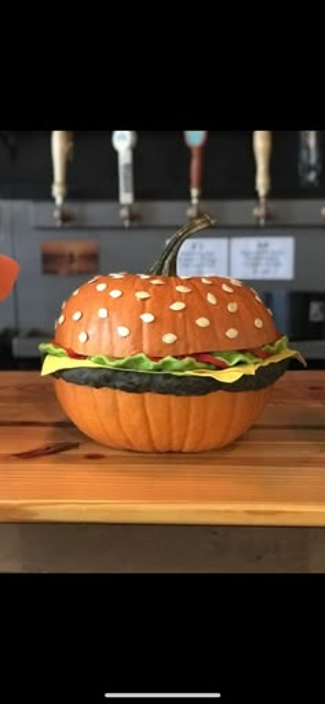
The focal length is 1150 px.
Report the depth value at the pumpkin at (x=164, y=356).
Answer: Approximately 50.0 inches.
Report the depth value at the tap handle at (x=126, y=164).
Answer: Approximately 102.3 inches.
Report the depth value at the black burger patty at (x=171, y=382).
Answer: Approximately 49.7 inches.
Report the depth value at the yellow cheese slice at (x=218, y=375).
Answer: Approximately 49.7 inches.
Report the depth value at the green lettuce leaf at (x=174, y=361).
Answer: Approximately 49.6 inches.
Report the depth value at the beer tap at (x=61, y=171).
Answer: Approximately 100.6 inches.
